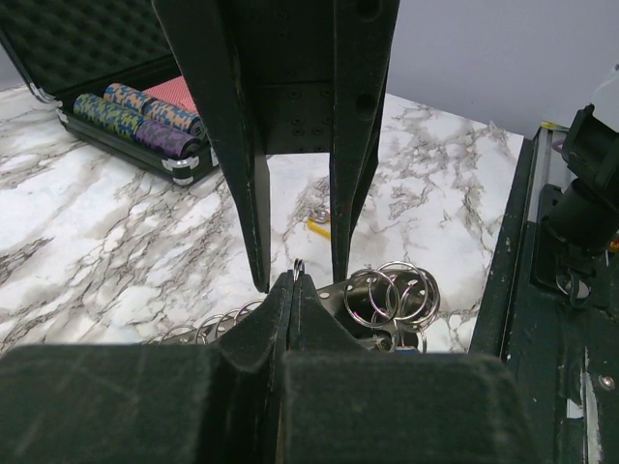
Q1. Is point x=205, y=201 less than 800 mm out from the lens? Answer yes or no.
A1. Yes.

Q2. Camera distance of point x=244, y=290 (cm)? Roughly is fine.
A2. 33 cm.

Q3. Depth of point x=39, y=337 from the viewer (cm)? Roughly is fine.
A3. 28 cm.

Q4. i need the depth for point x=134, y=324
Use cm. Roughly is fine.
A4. 30 cm.

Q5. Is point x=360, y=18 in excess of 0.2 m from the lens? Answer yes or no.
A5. No.

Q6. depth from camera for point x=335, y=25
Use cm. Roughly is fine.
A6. 12 cm.

